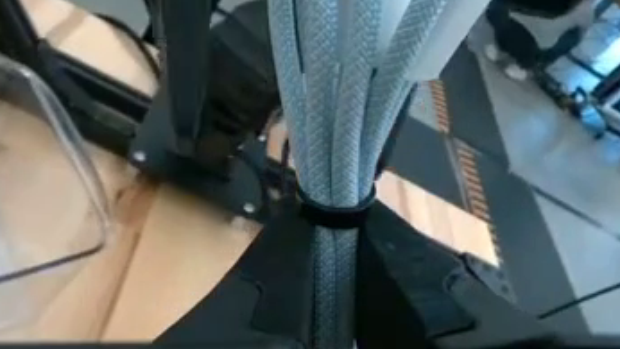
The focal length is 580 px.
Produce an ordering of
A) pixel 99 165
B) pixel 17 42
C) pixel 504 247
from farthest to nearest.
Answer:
pixel 504 247, pixel 99 165, pixel 17 42

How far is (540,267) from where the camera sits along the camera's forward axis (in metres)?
2.563

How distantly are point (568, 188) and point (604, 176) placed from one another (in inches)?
26.28

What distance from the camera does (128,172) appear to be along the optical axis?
0.500m

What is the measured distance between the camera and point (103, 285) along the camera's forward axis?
0.418 metres

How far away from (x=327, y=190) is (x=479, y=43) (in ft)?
14.885

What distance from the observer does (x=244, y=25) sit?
44.9 cm

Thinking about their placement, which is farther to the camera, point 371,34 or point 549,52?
point 549,52

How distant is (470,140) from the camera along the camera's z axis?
3.063 metres

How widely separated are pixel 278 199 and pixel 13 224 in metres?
0.239

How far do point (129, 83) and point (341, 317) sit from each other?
1.738 ft

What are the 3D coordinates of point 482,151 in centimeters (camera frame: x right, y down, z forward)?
(89.2, -12.7, 305.9)

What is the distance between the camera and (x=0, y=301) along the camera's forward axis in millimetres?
368

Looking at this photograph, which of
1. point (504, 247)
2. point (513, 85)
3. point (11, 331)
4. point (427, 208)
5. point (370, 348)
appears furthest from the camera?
point (513, 85)

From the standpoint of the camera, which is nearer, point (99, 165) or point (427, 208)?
point (99, 165)

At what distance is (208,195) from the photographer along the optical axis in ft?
1.682

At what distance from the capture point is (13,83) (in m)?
0.484

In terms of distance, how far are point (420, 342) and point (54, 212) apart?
0.421 metres

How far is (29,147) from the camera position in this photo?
0.458 meters

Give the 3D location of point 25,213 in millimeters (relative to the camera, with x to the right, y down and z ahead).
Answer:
(-210, 29, 420)

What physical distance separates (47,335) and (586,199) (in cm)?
351.8

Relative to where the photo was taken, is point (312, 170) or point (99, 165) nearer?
point (312, 170)

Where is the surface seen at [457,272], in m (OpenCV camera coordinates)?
(0.019, 0.012, 0.077)
